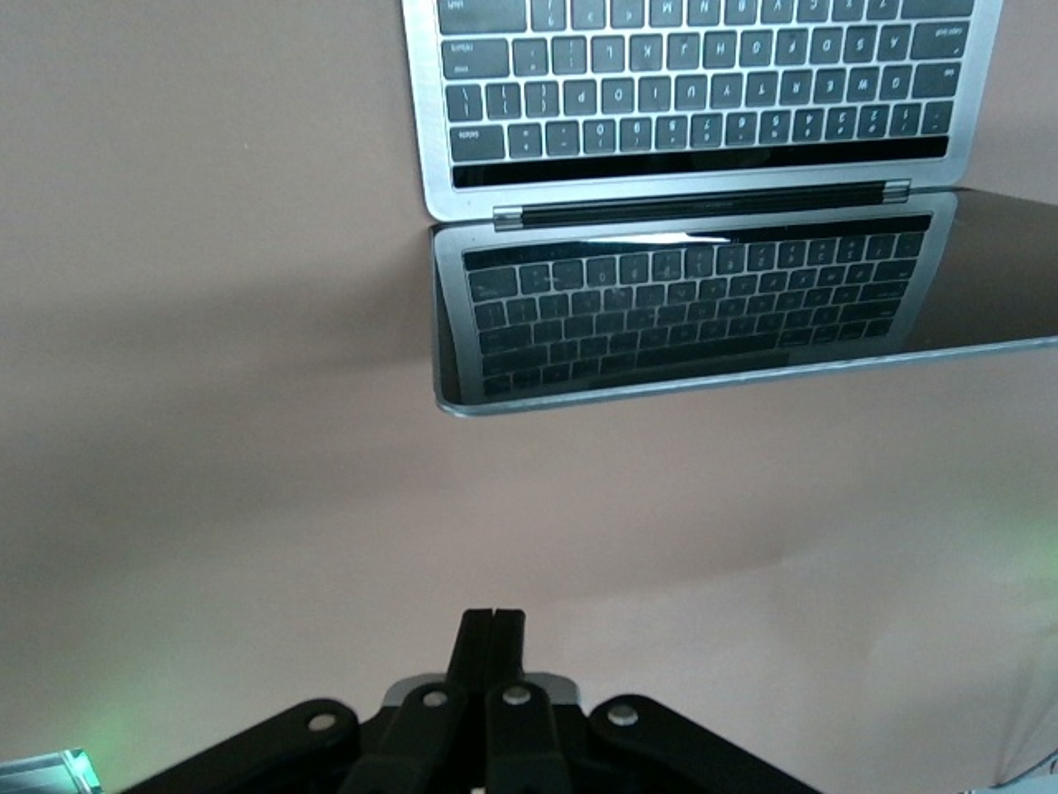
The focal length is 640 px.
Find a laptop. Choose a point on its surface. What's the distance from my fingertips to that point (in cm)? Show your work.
Where the fingertips would meet: at (493, 646), depth: about 16.4 cm
Laptop: at (685, 191), depth: about 34.0 cm
Forward = object depth - fingertip depth = 34.0 - 16.4 = 17.6 cm
Right of the fingertips: about 9.1 cm
Down from the fingertips: about -17.6 cm
Total distance = sqrt(forward^2 + right^2 + down^2) = sqrt(17.6^2 + 9.1^2 + (-17.6)^2) = 26.5 cm
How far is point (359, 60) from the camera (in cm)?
29.5
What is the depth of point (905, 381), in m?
0.42
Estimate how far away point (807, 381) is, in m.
0.40
